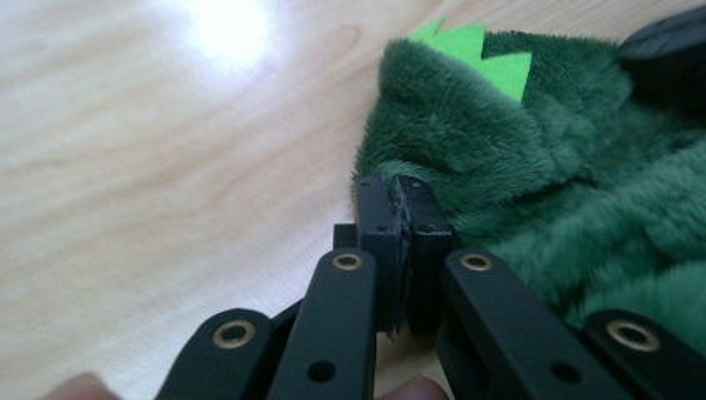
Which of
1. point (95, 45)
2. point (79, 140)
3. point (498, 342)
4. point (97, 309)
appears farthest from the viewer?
point (95, 45)

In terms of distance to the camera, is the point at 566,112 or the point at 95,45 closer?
the point at 566,112

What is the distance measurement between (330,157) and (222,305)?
0.060 metres

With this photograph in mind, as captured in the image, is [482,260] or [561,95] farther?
[561,95]

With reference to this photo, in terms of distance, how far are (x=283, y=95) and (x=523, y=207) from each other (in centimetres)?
9.5

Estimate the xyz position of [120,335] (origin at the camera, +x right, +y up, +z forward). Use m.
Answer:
(-0.065, -0.038, 0.100)

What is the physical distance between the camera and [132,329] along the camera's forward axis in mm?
100

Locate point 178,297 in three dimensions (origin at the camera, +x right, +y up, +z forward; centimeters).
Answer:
(-5.1, -2.8, 10.5)

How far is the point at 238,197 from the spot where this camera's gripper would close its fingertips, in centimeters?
4.9

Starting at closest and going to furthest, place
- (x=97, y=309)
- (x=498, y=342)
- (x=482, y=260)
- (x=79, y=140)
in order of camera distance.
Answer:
1. (x=498, y=342)
2. (x=482, y=260)
3. (x=97, y=309)
4. (x=79, y=140)

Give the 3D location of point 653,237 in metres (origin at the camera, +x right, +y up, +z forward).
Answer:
(0.072, -0.009, 0.086)

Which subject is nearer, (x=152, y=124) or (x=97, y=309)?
(x=97, y=309)

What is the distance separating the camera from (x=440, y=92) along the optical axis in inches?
3.88

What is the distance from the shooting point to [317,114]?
0.449 feet

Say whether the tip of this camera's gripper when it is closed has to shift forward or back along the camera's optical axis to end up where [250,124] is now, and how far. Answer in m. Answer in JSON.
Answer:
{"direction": "forward", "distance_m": 0.020}

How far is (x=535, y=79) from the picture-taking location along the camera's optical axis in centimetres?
12.3

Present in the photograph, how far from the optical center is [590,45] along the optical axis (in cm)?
11.9

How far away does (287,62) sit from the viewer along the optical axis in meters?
0.148

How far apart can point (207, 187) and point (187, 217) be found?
0.012m

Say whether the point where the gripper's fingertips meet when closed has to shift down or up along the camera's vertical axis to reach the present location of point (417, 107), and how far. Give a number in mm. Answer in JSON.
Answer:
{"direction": "up", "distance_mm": 34}

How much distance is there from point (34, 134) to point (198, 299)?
0.090m

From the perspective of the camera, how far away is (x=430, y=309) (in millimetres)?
81

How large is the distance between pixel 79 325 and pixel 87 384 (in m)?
0.016

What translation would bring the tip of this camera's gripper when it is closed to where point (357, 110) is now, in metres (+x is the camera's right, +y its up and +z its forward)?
(-0.008, 0.042, 0.025)

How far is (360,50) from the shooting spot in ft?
0.502

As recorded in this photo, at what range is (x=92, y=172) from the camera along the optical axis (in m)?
0.122
